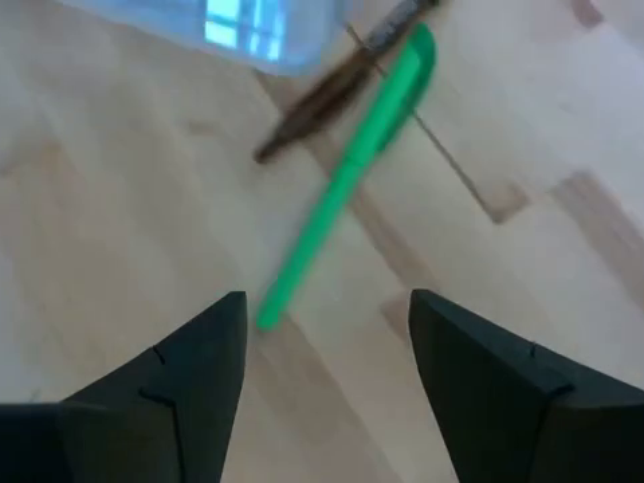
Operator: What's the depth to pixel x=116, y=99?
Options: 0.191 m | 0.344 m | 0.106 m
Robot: 0.191 m
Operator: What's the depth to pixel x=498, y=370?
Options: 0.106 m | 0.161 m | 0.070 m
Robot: 0.070 m
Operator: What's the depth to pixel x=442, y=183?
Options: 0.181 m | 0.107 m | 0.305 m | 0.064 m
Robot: 0.181 m
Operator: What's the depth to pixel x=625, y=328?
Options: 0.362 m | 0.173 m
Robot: 0.173 m
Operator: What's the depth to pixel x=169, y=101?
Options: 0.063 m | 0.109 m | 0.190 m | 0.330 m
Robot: 0.190 m
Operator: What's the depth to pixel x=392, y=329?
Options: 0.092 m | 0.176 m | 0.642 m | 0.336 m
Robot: 0.176 m
